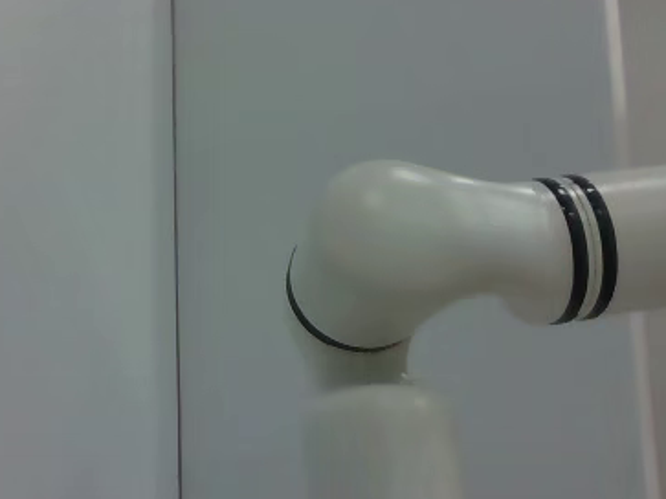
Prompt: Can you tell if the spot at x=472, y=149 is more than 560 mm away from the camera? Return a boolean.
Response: true

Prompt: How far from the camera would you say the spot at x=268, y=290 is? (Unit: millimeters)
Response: Somewhere near 948 mm.

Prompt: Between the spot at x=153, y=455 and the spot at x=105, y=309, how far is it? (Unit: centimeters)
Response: It comes to 13.3 cm.

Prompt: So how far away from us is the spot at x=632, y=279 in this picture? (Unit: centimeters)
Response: 50.5 cm or so.

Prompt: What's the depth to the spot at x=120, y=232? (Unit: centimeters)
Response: Roughly 89.4 cm from the viewpoint.

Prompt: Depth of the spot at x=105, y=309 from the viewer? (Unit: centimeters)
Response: I'd say 85.7 cm.

